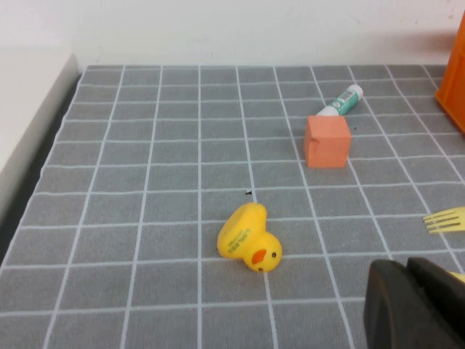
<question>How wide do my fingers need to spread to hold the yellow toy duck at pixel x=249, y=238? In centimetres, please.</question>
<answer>5 cm</answer>
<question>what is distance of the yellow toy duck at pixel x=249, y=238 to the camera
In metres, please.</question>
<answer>0.32 m</answer>
